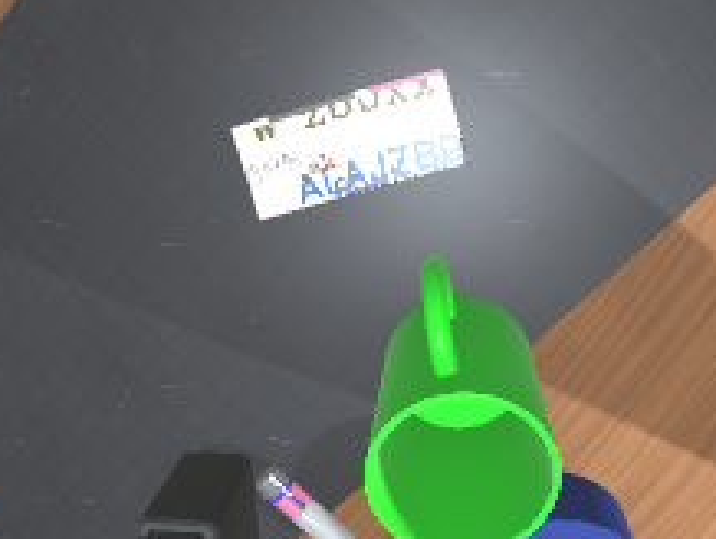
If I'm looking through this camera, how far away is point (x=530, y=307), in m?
roughly 0.367 metres
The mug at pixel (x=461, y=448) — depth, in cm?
roughly 36.5 centimetres
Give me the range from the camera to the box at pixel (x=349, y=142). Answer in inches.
roughly 13.0 inches
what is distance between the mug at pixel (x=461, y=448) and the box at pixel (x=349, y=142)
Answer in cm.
roughly 16.6 centimetres
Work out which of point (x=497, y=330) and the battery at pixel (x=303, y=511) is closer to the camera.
point (x=497, y=330)
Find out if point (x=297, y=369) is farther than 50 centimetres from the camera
no
